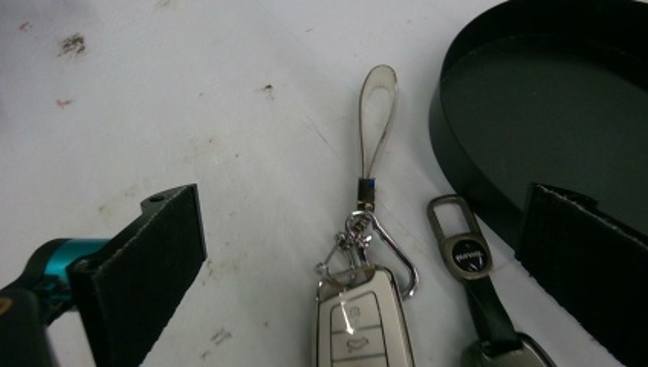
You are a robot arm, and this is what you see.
foreground pick, the metal tag at pixel (465,254) vs the spot at (130,34): the metal tag at pixel (465,254)
depth to the spot at (81,60): 9 in
the pale loop strap at pixel (381,115) depth value: 8 in
the black oval tray at pixel (537,100) or the silver-and-white key fob at pixel (362,321) farther away: the black oval tray
camera-to-spot at (165,211) distance: 3 in
the spot at (158,58) depth estimate: 9 in
